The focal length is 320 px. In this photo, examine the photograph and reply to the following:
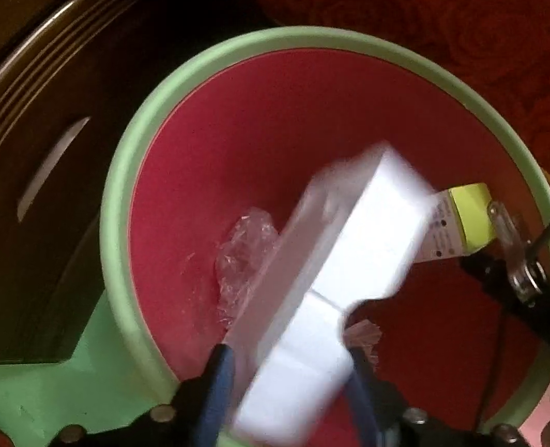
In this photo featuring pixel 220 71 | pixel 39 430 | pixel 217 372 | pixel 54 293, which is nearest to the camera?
pixel 217 372

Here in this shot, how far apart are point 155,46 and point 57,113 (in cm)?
10.8

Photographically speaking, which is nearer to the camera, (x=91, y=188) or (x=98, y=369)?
(x=91, y=188)

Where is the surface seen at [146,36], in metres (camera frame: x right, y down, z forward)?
(-0.109, -0.163, 0.222)

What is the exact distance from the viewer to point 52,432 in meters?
0.313

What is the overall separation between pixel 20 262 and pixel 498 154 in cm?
38.1

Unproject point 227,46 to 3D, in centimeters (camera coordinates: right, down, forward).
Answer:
(-3.0, -11.1, 17.5)

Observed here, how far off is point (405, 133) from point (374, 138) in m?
0.024

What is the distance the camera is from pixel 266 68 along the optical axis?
7.70 inches

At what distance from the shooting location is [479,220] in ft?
0.525

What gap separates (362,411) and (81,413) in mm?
439

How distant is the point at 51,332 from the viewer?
0.894ft

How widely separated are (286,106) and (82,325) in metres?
0.364

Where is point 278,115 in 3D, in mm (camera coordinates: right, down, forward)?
(2, -80, 225)

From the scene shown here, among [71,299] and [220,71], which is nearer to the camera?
[220,71]

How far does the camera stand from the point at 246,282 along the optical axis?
0.288 m

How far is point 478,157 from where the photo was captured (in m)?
0.196

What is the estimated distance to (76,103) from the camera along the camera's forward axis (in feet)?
0.642

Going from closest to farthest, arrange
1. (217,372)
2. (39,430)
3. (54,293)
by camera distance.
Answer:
1. (217,372)
2. (54,293)
3. (39,430)

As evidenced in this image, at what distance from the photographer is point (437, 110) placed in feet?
0.665

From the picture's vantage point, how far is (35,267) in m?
0.223

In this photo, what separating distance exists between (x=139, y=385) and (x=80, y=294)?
0.462ft

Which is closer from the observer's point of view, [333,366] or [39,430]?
[333,366]
